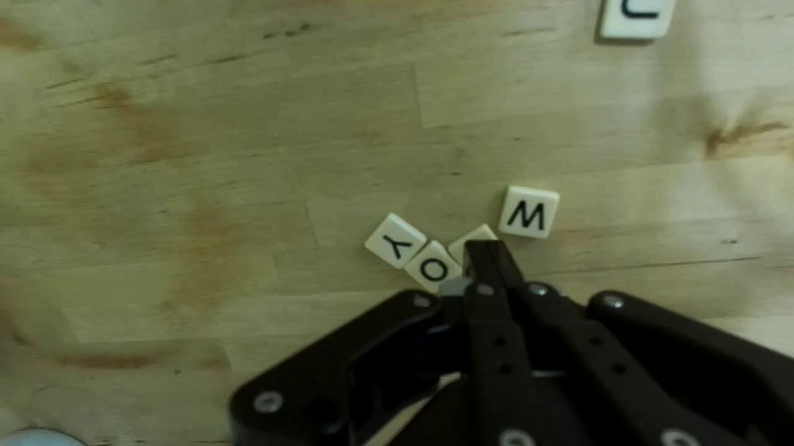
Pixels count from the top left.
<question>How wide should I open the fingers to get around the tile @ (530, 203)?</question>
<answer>Around 0.020 metres, I'd say.</answer>
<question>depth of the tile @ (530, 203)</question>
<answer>That's 0.171 metres.</answer>
